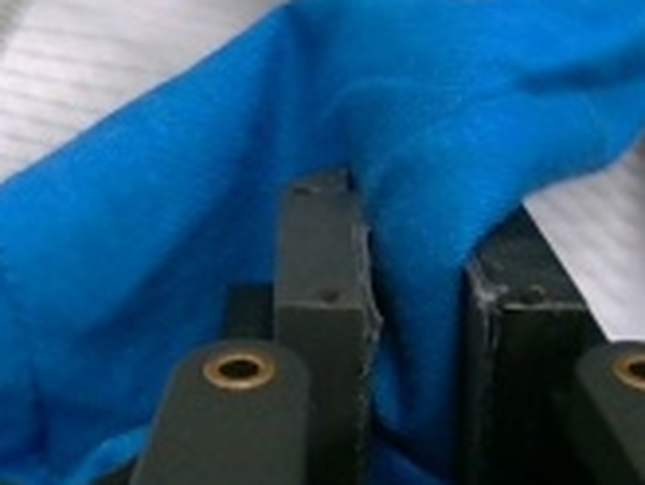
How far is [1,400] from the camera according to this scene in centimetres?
10.0

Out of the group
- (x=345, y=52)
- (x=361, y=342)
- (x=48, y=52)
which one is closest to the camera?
(x=361, y=342)

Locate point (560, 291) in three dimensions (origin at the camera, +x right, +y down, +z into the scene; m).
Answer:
(0.022, 0.004, 0.078)

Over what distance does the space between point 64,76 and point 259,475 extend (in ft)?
0.456

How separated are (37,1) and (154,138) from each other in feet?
0.342

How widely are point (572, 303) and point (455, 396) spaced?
16 mm

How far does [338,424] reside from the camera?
0.261 feet

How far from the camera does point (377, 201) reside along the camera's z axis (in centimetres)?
9.1

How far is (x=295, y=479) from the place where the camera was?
0.199ft

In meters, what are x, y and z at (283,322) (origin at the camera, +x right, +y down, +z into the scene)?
(-0.004, 0.007, 0.078)

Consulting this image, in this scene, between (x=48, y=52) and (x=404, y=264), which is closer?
(x=404, y=264)

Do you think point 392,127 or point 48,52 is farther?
point 48,52

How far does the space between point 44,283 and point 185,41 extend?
0.317 feet

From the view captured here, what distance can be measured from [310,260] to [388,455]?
0.023 metres

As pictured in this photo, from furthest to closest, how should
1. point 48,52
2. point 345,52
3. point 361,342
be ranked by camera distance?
point 48,52 → point 345,52 → point 361,342

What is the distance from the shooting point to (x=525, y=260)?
0.083 metres

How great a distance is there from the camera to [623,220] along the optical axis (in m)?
0.211

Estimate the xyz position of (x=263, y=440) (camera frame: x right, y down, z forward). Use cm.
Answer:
(-0.5, 1.5, 6.5)

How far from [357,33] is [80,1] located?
0.114m

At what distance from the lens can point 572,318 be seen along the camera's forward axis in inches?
2.98

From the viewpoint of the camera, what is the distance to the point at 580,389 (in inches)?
2.77

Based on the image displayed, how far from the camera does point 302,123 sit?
106 millimetres
